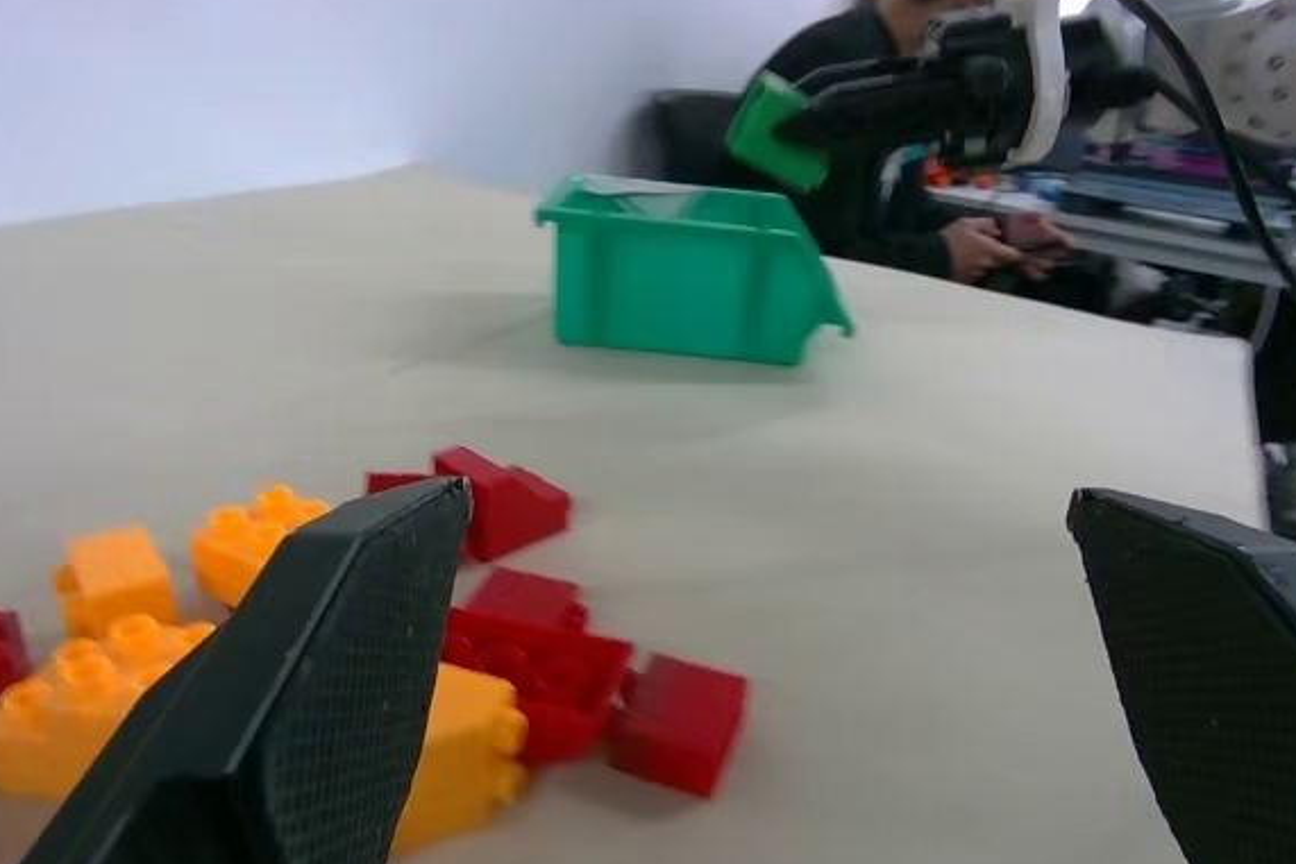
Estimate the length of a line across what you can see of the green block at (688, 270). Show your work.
Real span ≈ 14.4 cm
Endpoints: (557, 258), (833, 284)
Span in the image = sqrt((833 - 557)^2 + (284 - 258)^2) = 277 px
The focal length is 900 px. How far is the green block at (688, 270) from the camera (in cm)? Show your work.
Depth = focal length * real span / span in the image = 900 * 14.4 / 277 = 46.8 cm
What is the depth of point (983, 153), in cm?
36.5
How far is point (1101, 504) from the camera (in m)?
0.097
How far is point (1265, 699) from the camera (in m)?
0.069
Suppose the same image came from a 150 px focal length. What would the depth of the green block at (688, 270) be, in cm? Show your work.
Depth = focal length * real span / span in the image = 150 * 14.4 / 277 = 7.8 cm
